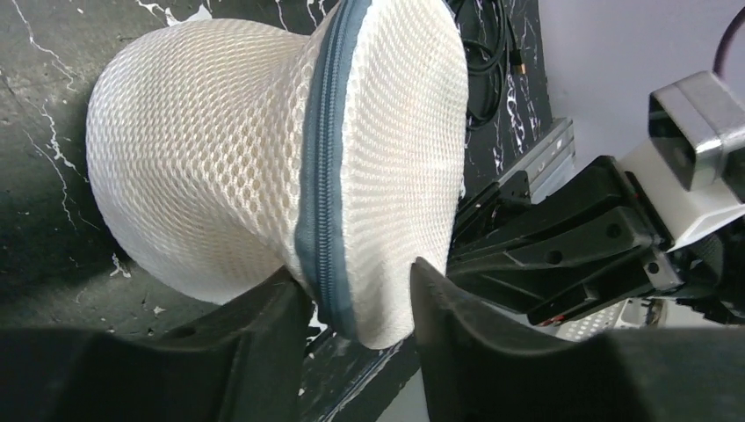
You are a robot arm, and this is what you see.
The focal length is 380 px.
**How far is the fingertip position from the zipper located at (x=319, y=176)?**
5.5 cm

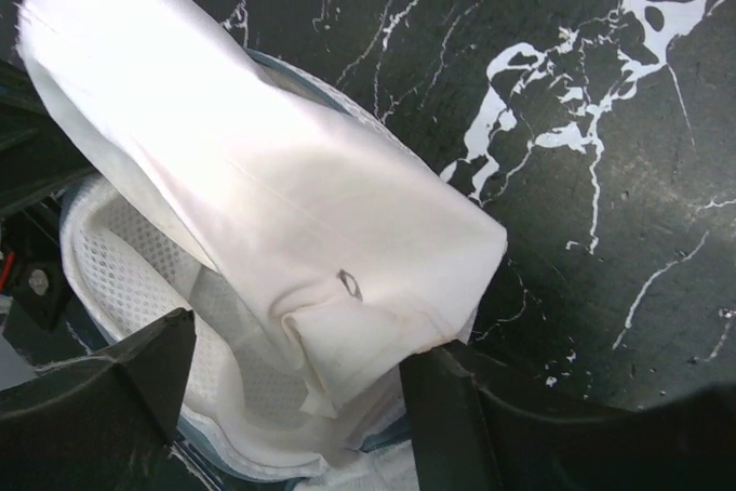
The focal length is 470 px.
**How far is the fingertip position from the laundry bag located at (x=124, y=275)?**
9.1 cm

